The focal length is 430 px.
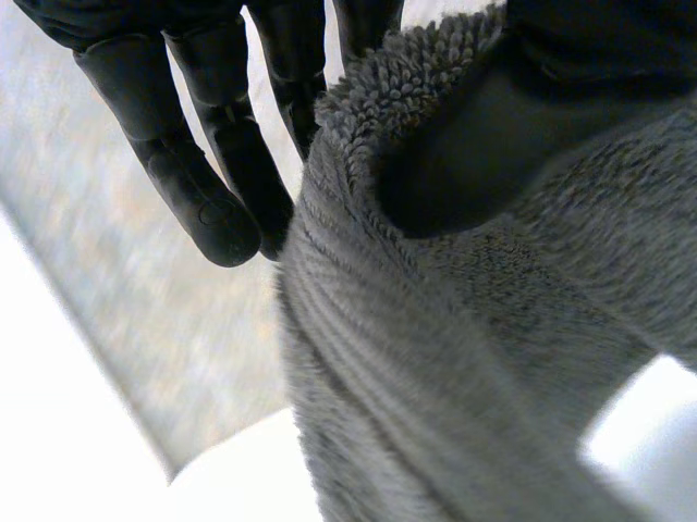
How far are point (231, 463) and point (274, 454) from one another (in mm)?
79

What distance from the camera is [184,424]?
724mm

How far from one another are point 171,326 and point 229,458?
0.767 feet

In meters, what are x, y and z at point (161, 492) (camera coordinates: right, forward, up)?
(-0.268, 0.605, -0.326)

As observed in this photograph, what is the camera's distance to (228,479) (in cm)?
54.8

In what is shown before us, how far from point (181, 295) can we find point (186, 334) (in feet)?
0.218

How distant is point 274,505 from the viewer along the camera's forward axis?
44.6 cm

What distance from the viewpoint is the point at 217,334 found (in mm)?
710

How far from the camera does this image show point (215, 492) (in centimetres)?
53.6

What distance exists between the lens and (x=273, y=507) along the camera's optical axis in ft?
1.453

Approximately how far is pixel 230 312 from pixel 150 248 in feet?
0.532

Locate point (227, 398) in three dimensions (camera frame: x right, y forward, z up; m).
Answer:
(-0.209, 0.727, -0.229)

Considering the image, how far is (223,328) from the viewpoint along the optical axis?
710 mm

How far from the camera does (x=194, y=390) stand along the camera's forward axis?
28.31 inches

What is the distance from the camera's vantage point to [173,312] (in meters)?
0.699

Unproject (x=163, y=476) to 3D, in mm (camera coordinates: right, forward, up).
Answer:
(-275, 627, -315)
